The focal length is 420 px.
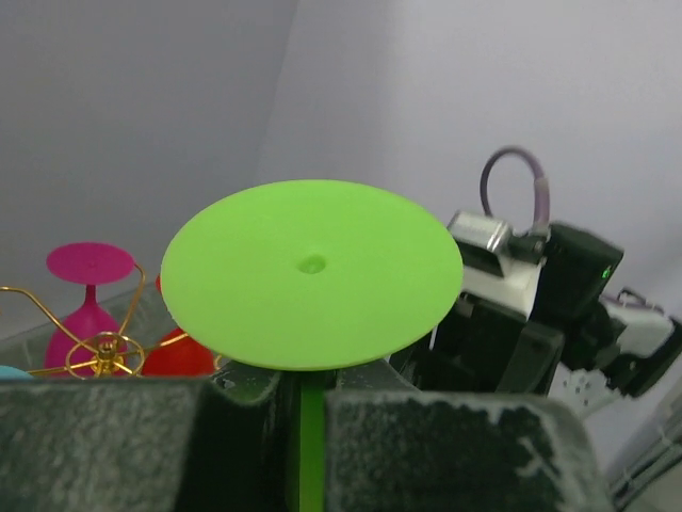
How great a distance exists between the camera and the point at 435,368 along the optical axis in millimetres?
314

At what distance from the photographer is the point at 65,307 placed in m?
0.78

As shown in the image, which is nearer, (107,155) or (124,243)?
(107,155)

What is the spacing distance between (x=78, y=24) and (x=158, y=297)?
0.53m

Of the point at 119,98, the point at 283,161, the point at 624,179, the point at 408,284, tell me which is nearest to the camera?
the point at 408,284

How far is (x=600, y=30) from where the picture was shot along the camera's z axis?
0.67 meters

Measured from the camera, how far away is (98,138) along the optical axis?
0.66 meters

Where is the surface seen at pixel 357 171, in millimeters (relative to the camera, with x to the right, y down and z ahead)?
(38, -191, 911)

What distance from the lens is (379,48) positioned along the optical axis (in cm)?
82.2

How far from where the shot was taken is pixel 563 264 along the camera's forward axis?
316 mm

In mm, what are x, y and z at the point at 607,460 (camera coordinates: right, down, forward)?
(529, 398, 814)

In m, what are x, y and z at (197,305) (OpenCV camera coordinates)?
(-0.031, 0.010, 0.091)

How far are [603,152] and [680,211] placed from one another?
159 millimetres

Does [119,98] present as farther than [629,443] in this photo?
No

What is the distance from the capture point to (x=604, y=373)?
1.812 feet

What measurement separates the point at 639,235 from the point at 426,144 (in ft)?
1.35

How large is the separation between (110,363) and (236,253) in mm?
294

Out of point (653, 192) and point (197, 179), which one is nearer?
point (653, 192)

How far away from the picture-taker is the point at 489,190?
2.618 feet

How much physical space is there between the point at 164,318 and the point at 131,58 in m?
0.49

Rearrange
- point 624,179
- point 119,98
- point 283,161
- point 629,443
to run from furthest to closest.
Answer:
point 283,161 > point 629,443 > point 624,179 > point 119,98

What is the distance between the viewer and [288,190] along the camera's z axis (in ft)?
0.41

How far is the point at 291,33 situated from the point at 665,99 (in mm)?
708
